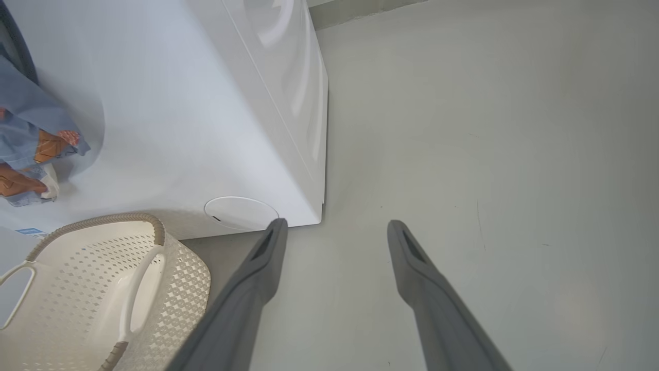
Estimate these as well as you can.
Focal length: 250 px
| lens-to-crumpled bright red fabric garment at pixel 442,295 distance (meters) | not found |
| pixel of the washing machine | 179,103 |
